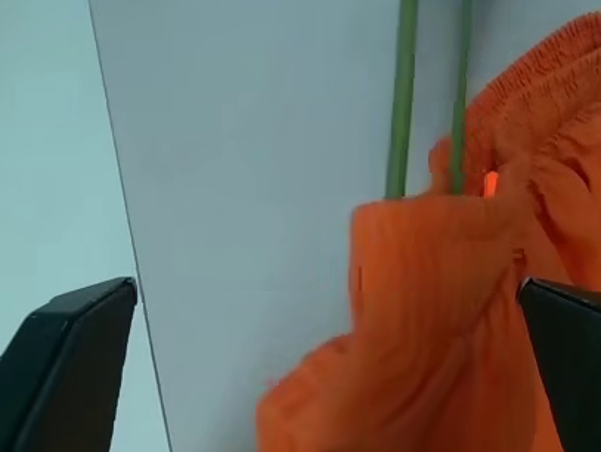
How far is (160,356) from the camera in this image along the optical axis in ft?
1.159

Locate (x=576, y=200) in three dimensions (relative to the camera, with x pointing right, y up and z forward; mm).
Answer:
(121, 11, 263)

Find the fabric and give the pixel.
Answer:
[437,358]

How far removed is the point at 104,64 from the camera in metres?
0.491

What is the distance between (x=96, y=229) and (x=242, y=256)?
13.4 centimetres

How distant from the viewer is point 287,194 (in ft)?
1.171

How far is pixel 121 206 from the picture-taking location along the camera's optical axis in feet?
1.379

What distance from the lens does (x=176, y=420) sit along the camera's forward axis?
33.1 centimetres

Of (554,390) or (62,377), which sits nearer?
(62,377)

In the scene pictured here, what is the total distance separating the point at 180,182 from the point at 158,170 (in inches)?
1.01

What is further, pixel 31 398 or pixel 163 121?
pixel 163 121

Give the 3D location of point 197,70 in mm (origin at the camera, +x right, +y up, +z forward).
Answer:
(-77, 115, 438)

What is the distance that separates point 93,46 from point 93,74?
0.032m

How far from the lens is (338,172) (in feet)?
1.134

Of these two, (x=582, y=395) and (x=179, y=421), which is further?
(x=179, y=421)

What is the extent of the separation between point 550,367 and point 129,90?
42.9 cm

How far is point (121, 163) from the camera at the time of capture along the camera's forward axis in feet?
1.435

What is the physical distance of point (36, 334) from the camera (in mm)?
71
